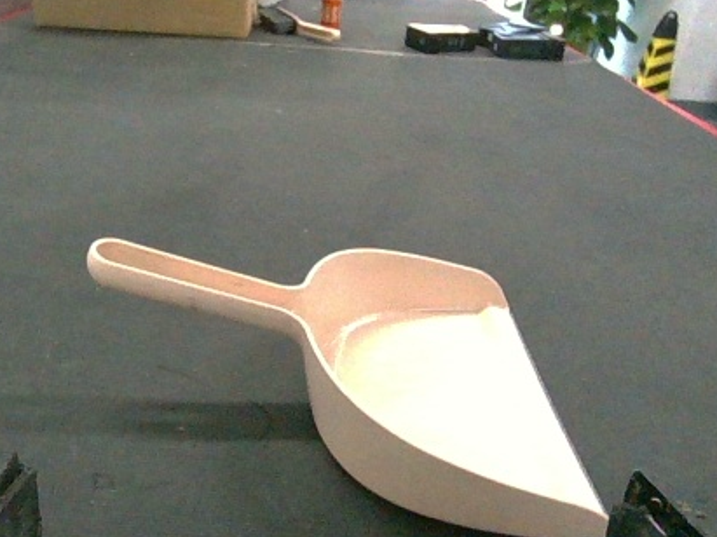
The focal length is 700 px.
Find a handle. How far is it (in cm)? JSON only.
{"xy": [124, 265], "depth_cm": 39.8}
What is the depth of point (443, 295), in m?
0.51
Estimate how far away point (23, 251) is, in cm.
58.3
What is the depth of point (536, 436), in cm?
39.4
